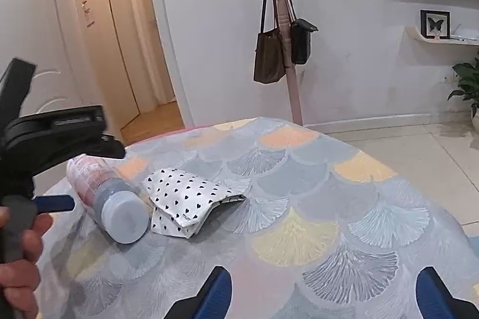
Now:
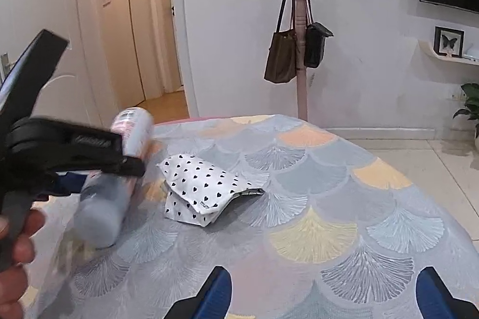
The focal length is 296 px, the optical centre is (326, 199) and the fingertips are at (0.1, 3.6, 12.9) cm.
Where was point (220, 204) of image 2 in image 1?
[200, 215]
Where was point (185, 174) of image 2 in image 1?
[167, 188]
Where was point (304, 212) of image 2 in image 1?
[285, 214]
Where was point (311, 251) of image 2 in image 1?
[293, 253]
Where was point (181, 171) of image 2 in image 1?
[163, 185]
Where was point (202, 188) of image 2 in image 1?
[183, 201]
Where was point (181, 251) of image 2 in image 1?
[169, 264]
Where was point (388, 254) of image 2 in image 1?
[370, 250]
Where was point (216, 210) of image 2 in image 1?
[196, 221]
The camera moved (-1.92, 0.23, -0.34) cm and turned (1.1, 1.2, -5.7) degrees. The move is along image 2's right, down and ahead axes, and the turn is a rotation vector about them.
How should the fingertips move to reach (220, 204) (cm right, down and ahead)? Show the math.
Match in image 1: (200, 215)
Lens distortion: too large to triangulate
Depth ≈ 18.8 cm
Right of the camera ≈ -7.0 cm
Down from the camera ≈ 0.4 cm
Offset = (right, down, depth) - fingertips = (-7.0, 0.4, 18.8) - (0.1, 3.6, 12.9) = (-7.1, -3.2, 5.9) cm
If I closed now, would that point be between the fingertips? no
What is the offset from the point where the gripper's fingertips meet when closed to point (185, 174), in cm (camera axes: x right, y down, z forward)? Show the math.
Match in image 1: (167, 188)
Lens distortion: too large to triangulate
Depth ≈ 20.9 cm
Right of the camera ≈ -10.9 cm
Down from the camera ≈ -1.9 cm
Offset = (right, down, depth) - fingertips = (-10.9, -1.9, 20.9) - (0.1, 3.6, 12.9) = (-11.0, -5.5, 8.0) cm
If I closed now, would that point be between the fingertips? no
